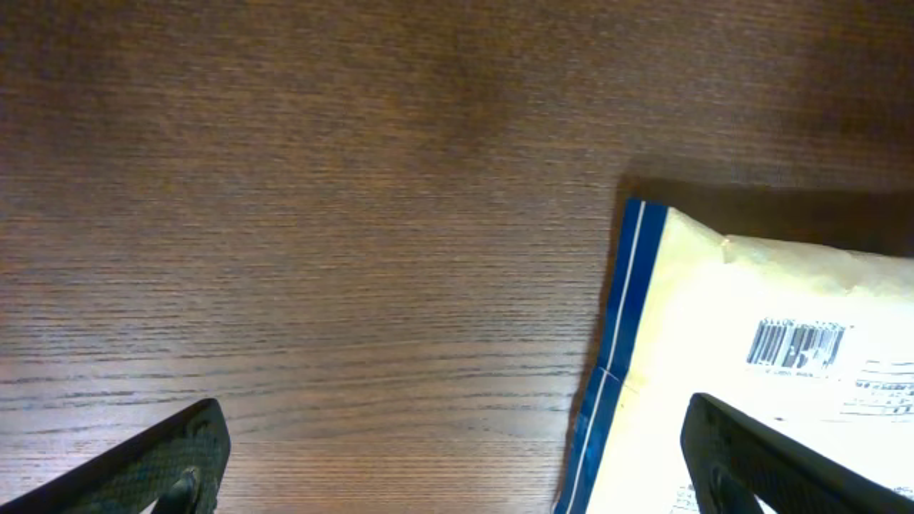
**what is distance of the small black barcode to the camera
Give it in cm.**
14.3 centimeters

